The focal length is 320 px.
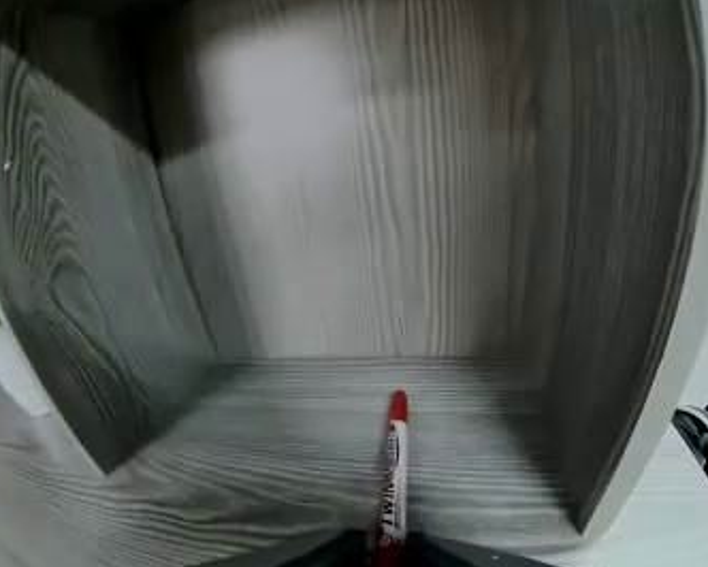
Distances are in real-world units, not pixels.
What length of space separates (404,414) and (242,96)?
207mm

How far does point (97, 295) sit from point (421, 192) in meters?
0.19

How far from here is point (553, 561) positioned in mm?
70

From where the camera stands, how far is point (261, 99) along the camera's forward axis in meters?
0.19

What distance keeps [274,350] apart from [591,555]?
9.07 inches

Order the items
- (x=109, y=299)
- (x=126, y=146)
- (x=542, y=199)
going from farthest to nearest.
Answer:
(x=126, y=146) > (x=109, y=299) > (x=542, y=199)

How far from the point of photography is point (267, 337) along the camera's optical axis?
0.784 ft

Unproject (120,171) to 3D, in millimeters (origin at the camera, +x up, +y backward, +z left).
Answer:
(78, -188, 147)

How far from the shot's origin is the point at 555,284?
0.432 feet

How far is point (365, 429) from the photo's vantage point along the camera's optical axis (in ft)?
0.51

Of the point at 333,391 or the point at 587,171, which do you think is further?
the point at 333,391

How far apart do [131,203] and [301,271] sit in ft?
0.40

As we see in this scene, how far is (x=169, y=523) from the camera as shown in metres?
0.11

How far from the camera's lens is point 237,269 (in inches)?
8.94

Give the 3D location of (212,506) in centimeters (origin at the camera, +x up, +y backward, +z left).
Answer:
(-9.7, -11.8, 6.8)

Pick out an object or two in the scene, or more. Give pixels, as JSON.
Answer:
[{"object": "red marker pen", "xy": [384, 527]}]

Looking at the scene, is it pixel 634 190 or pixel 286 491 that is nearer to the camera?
pixel 634 190

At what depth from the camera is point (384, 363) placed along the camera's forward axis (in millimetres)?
212
